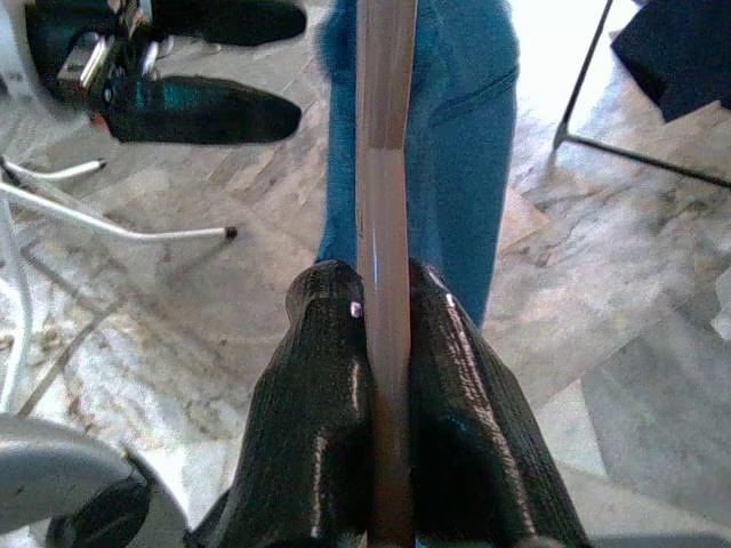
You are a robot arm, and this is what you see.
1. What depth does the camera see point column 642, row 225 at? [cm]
102.8 cm
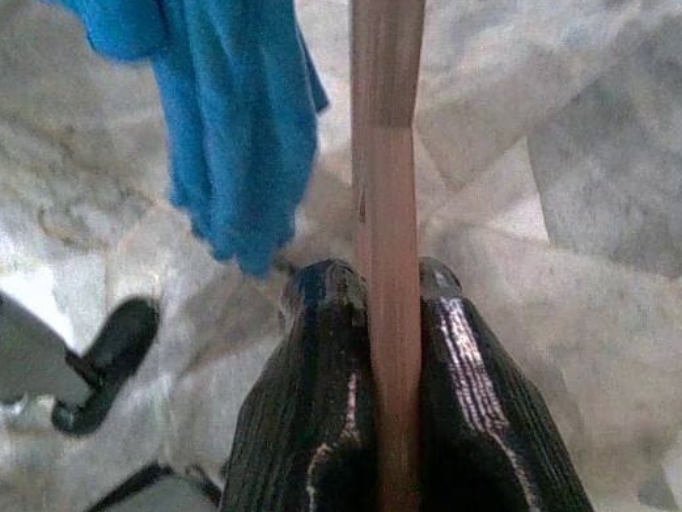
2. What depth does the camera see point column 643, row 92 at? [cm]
82.8 cm
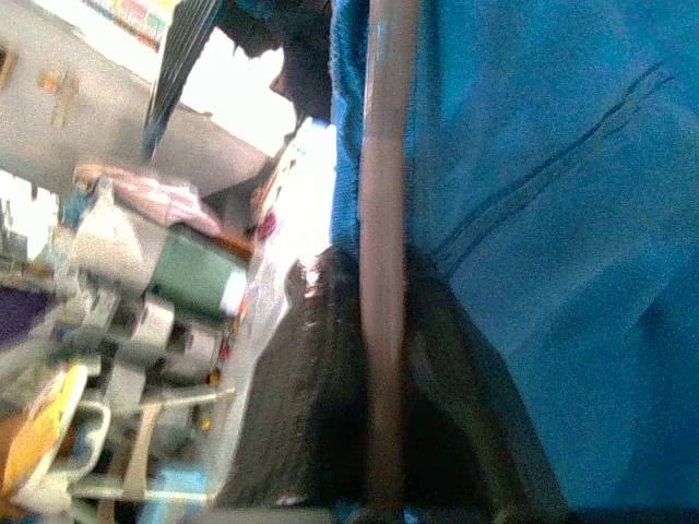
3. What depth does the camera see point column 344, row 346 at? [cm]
6.3 cm
